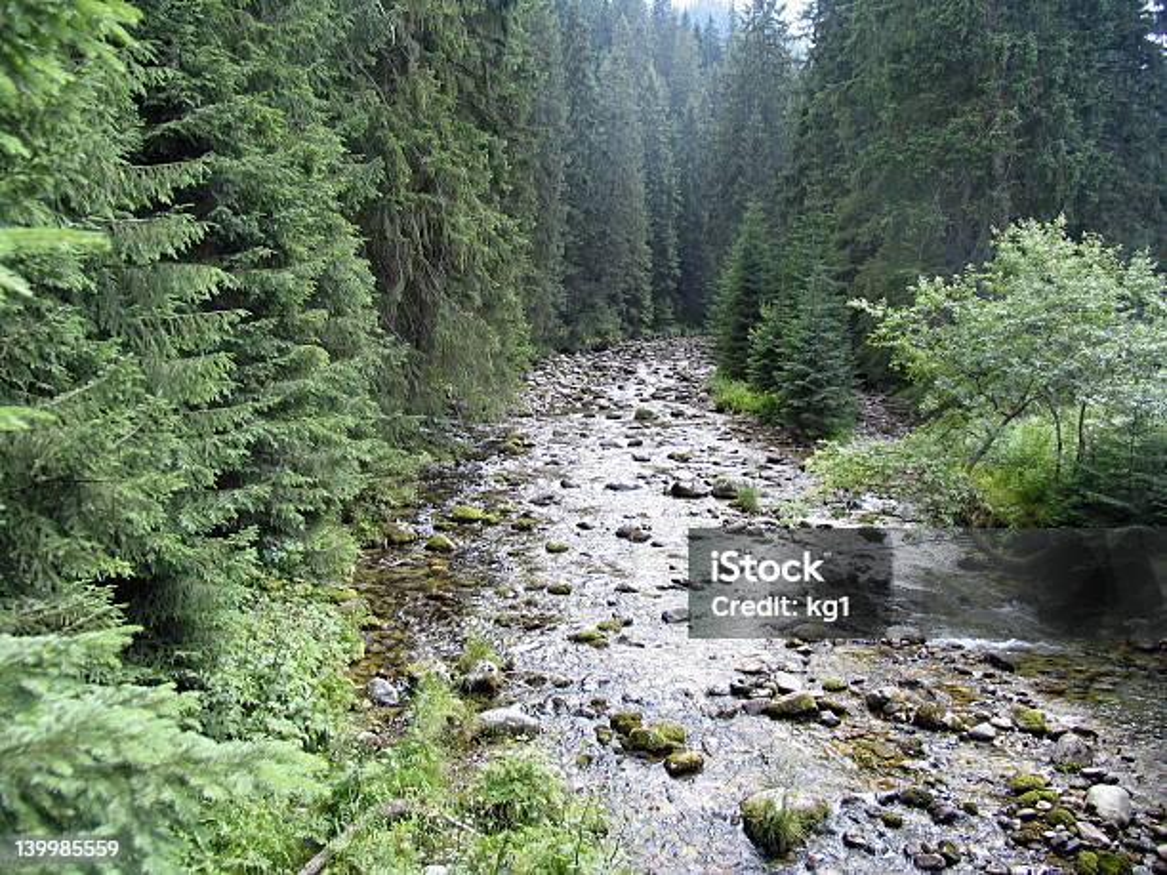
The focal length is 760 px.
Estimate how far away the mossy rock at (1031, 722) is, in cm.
588.5
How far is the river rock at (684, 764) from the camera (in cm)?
537.1
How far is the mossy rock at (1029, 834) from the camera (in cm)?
466.8
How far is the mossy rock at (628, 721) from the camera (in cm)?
591.6
